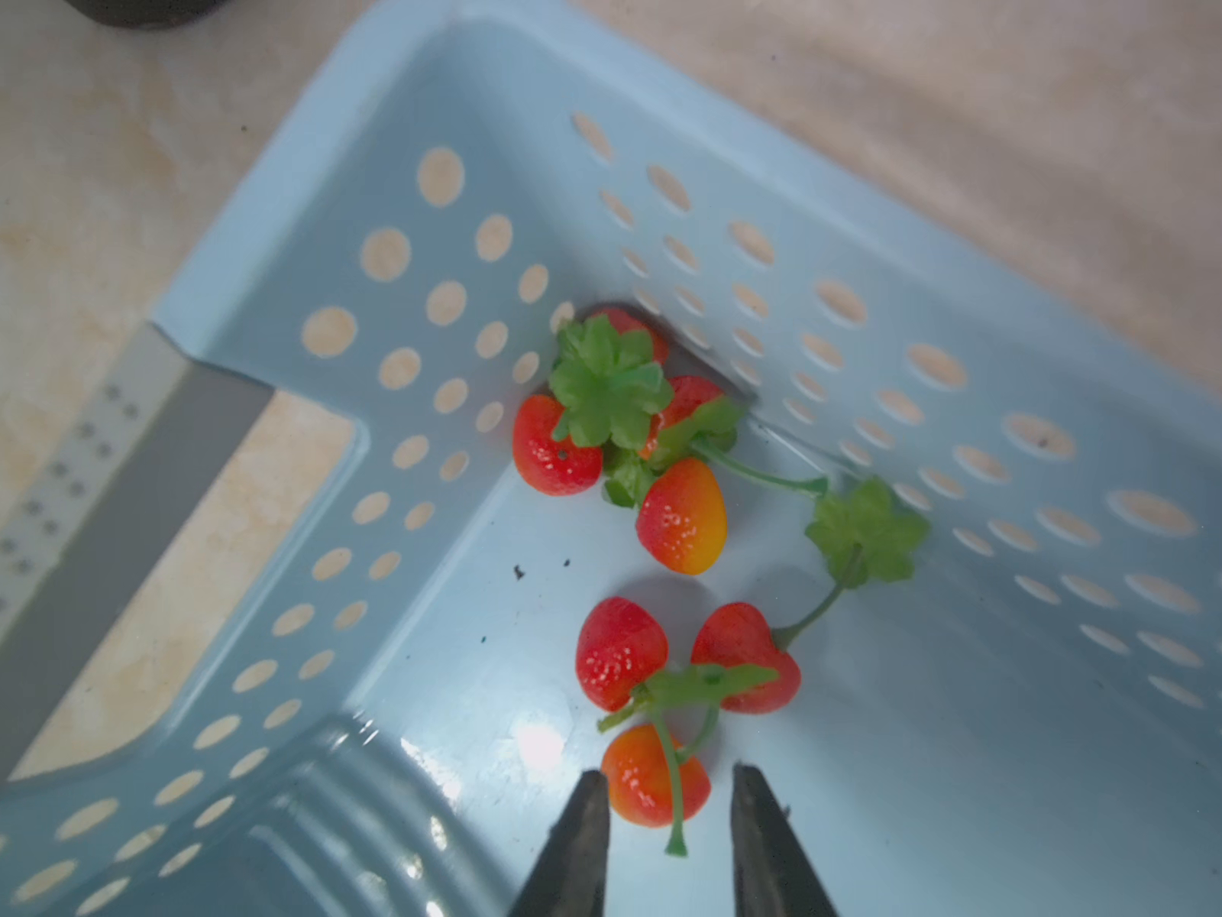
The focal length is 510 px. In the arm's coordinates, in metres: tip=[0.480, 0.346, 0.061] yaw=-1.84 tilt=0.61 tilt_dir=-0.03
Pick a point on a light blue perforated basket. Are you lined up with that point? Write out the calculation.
Light blue perforated basket: at (1103, 720)
Going straight down, the gripper lands at: (698, 715)
Offset right in the picture ≈ 0.092 m
Offset up in the picture ≈ 0.002 m
Picture right, in the arm's axes = (cos(yaw), sin(yaw)) = (cos(-1.84), sin(-1.84)) = (-0.266, -0.964)
Picture up, in the arm's axes = (-sin(yaw), cos(yaw)) = (0.964, -0.266)
Move = offset right * picture right + offset up * picture up = 0.092 * (-0.266, -0.964) + 0.002 * (0.964, -0.266) = (-0.023, -0.089) m
Goal = tip + move = (0.480, 0.346) + (-0.023, -0.089) = (0.457, 0.257) m
Length of the move = sqrt((-0.023)^2 + (-0.089)^2) = 0.092 m
Lined up (within 0.02 m)? 0.092 >= 0.02, so no
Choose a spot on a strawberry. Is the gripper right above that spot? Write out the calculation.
Strawberry: at (557, 466)
Going straight down, the gripper lands at: (698, 715)
Offset right in the picture ≈ -0.033 m
Offset up in the picture ≈ 0.056 m
Picture right, in the arm's axes = (cos(yaw), sin(yaw)) = (cos(-1.84), sin(-1.84)) = (-0.266, -0.964)
Picture up, in the arm's axes = (-sin(yaw), cos(yaw)) = (0.964, -0.266)
Move = offset right * picture right + offset up * picture up = -0.033 * (-0.266, -0.964) + 0.056 * (0.964, -0.266) = (0.063, 0.017) m
Goal = tip + move = (0.480, 0.346) + (0.063, 0.017) = (0.543, 0.363) m
Length of the move = sqrt(0.063^2 + 0.017^2) = 0.065 m
Lined up (within 0.02 m)? 0.065 >= 0.02, so no
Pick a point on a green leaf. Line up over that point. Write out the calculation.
Green leaf: at (609, 383)
Going straight down, the gripper lands at: (698, 715)
Offset right in the picture ≈ -0.017 m
Offset up in the picture ≈ 0.071 m
Picture right, in the arm's axes = (cos(yaw), sin(yaw)) = (cos(-1.84), sin(-1.84)) = (-0.266, -0.964)
Picture up, in the arm's axes = (-sin(yaw), cos(yaw)) = (0.964, -0.266)
Move = offset right * picture right + offset up * picture up = -0.017 * (-0.266, -0.964) + 0.071 * (0.964, -0.266) = (0.073, -0.002) m
Goal = tip + move = (0.480, 0.346) + (0.073, -0.002) = (0.553, 0.344) m
Length of the move = sqrt(0.073^2 + (-0.002)^2) = 0.073 m
Already lined up (within 0.02 m)? 0.073 >= 0.02, so no
